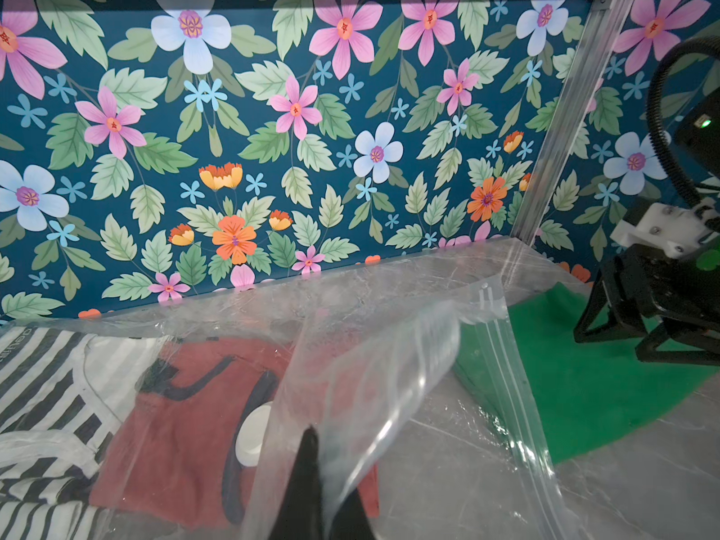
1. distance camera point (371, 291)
Roughly 50.6 cm.
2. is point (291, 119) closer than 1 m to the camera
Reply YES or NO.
YES.
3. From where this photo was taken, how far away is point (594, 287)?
Roughly 30.0 cm.
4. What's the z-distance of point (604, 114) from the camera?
Roughly 51.9 cm.
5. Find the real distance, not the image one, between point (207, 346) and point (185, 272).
Roughly 14.4 cm.
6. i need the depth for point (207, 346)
Roughly 39.4 cm.
